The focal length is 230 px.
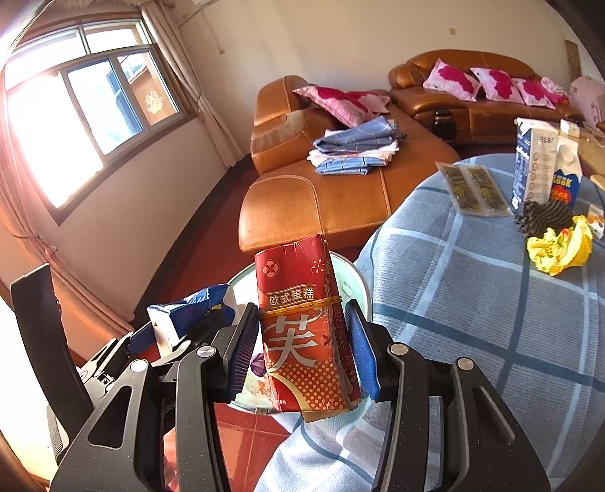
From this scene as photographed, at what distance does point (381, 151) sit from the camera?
0.802 metres

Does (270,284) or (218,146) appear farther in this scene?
(218,146)

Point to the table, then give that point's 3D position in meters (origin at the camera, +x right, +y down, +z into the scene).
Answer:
[473, 303], at (0.162, 0.051, 0.169)

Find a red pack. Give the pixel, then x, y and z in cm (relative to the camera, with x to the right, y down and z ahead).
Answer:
(303,333), at (0.2, 3.9, 10.3)

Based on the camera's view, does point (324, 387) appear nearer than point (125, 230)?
Yes

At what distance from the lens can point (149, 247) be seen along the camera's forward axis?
4.591 feet

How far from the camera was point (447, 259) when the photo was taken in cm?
20.9

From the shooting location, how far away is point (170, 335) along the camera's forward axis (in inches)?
5.77

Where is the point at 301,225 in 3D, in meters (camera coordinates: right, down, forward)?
(0.010, -0.084, 0.847)

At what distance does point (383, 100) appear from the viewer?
5.199 ft

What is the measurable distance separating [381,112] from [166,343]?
176.5cm

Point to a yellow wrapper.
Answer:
(560, 250)

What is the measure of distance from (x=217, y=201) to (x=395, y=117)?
1734 millimetres

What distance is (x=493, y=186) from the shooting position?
0.828 ft

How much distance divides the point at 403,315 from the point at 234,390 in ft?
0.548

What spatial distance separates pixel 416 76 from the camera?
148.2cm

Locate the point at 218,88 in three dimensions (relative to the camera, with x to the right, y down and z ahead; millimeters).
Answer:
(-905, -1792, 2057)

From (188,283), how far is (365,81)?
246.9cm

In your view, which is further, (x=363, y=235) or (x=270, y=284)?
(x=363, y=235)

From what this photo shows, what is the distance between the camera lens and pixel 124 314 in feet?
3.612
